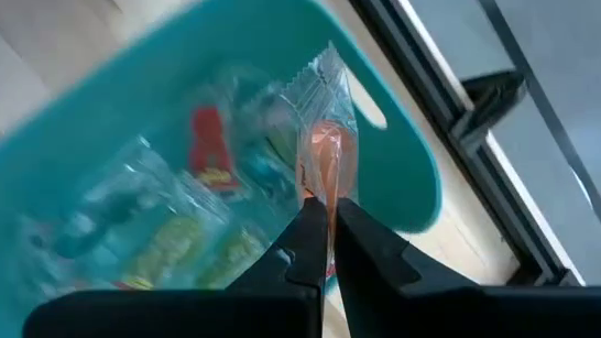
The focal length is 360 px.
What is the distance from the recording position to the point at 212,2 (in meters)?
0.140

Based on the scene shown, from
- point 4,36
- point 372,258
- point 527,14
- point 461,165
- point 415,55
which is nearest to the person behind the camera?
point 372,258

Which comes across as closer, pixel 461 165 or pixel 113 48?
pixel 113 48

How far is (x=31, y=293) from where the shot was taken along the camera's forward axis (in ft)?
0.596

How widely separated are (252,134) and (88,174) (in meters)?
0.090

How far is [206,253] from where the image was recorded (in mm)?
208

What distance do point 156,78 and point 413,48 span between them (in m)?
0.170

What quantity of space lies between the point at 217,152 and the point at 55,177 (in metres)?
0.080

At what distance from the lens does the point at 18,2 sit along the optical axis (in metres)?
0.182

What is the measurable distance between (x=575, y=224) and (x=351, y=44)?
1.826 meters

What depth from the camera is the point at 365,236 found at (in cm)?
8.0

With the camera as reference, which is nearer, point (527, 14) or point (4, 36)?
point (4, 36)

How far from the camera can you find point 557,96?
1.493 meters

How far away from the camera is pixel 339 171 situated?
106 millimetres

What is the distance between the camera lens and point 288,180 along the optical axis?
221 millimetres

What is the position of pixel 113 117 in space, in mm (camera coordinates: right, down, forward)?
(-87, -24, 165)

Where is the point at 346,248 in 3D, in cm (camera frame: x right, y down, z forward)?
(1.1, 1.9, 8.9)

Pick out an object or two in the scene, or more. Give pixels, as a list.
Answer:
- clear wrapper (326, 141)
